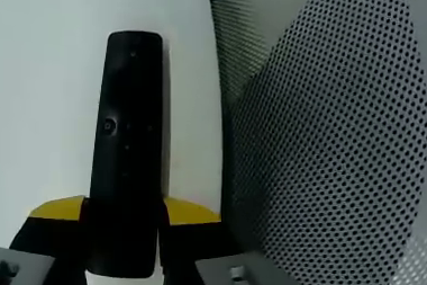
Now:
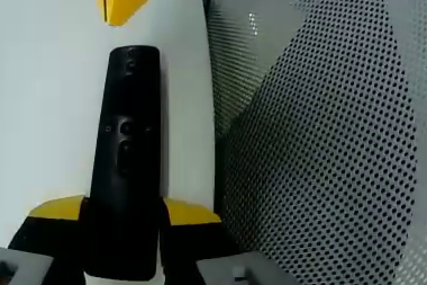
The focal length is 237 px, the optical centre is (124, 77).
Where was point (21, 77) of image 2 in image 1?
[20, 73]
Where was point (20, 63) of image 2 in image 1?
[17, 59]
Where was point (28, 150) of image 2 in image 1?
[35, 151]
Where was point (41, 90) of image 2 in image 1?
[40, 87]
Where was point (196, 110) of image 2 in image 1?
[201, 98]
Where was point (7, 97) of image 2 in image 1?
[7, 97]
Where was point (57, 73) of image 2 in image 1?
[56, 66]
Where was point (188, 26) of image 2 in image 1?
[189, 2]
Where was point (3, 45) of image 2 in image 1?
out of view
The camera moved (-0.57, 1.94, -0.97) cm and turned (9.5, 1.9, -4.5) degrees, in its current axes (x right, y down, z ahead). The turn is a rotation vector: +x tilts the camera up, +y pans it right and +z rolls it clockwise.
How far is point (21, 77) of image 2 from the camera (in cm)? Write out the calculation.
In image 1: (20, 73)
Lens distortion: too large to triangulate
Depth by eye ≈ 18.1 cm
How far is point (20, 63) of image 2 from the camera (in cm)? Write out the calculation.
In image 1: (17, 59)
Lens distortion: too large to triangulate
Depth by eye ≈ 19.0 cm
